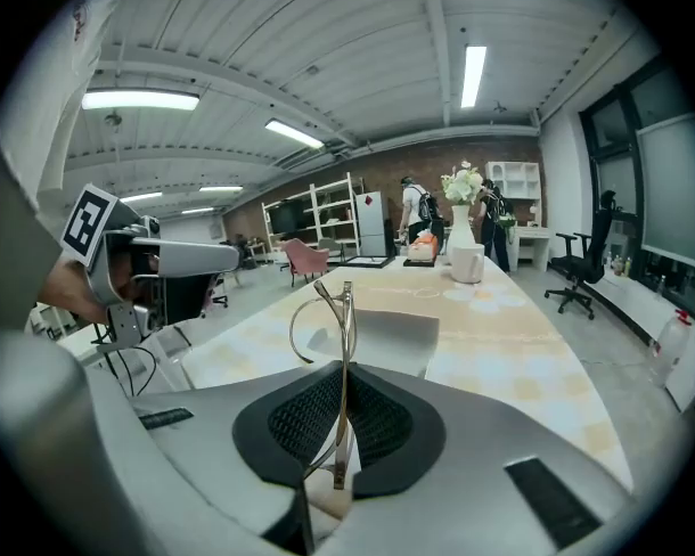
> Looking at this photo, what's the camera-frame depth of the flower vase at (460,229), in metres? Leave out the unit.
0.48
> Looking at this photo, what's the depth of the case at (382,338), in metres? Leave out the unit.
0.24
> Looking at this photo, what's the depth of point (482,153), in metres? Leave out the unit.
2.37
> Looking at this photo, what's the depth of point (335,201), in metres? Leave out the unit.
4.02
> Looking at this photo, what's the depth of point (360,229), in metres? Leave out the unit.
3.58
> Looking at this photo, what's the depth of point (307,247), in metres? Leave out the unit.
2.67
